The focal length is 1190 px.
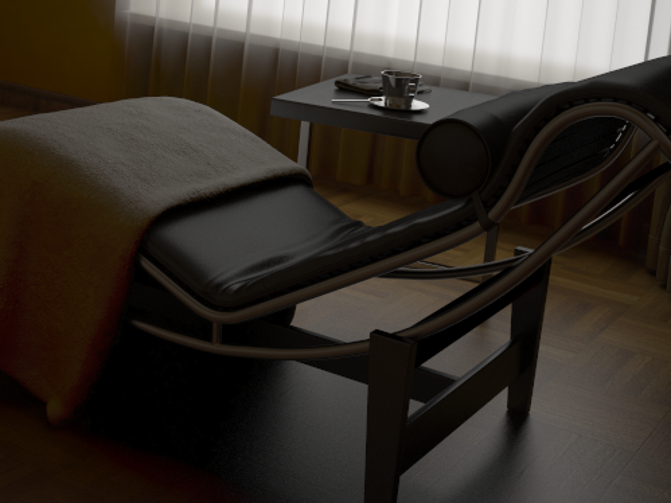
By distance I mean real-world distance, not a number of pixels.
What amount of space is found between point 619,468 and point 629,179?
83 centimetres

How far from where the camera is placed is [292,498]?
6.98ft

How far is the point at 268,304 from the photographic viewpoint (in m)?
2.06

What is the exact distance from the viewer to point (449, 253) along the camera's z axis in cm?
353

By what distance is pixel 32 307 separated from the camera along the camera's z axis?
2.31 m

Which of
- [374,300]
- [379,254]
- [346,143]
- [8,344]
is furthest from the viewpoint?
[346,143]

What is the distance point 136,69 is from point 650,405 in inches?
98.8

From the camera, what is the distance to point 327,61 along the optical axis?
157 inches

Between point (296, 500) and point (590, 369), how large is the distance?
3.10 feet

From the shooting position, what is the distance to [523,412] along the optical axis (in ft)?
8.28

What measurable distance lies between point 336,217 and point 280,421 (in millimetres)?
445

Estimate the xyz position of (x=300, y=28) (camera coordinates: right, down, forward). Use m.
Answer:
(-0.12, -0.77, 4.06)

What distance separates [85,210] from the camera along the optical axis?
2211 millimetres

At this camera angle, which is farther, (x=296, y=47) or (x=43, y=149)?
(x=296, y=47)

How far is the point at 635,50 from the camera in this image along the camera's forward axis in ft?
11.5

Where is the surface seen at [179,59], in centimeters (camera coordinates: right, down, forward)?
(-58, -70, 434)

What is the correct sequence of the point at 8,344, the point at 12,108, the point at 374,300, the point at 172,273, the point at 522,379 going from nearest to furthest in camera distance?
the point at 172,273 → the point at 8,344 → the point at 522,379 → the point at 374,300 → the point at 12,108

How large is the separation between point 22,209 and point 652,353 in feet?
5.03

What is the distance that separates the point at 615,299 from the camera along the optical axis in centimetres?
327

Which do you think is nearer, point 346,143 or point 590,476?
point 590,476

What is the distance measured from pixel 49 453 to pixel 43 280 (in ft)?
1.04

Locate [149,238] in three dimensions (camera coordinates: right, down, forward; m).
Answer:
(-0.34, -0.02, 2.19)

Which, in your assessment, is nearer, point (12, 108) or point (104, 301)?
point (104, 301)
